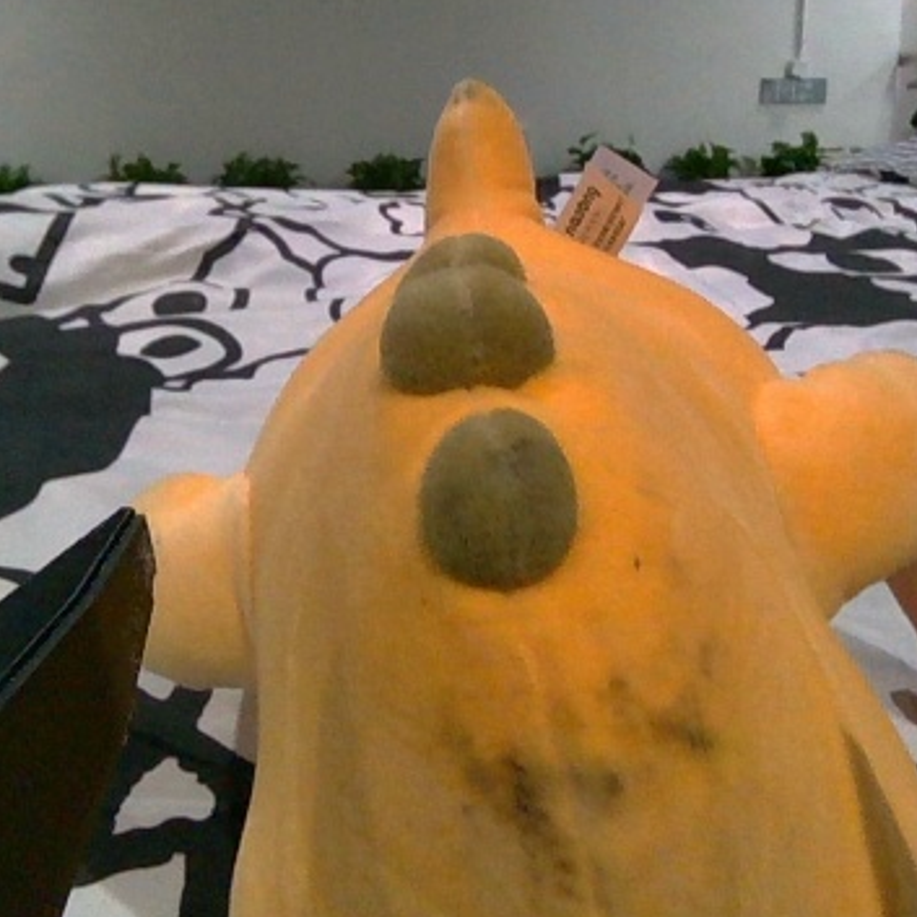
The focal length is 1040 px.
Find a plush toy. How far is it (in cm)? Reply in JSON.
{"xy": [539, 541], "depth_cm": 10.6}
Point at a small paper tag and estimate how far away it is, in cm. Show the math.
Pixel: (601, 214)
Opposite edges: (575, 185), (637, 218)
Apparent size = √((637 - 575)² + (218 - 185)²) = 70 px
Physical size ≈ 2.1 cm
Distance from the camera = focal length × physical size / apparent size = 1040 × 2.1 / 70 = 31.2 cm
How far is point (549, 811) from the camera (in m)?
0.097
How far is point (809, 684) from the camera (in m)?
0.114
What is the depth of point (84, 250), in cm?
73.4
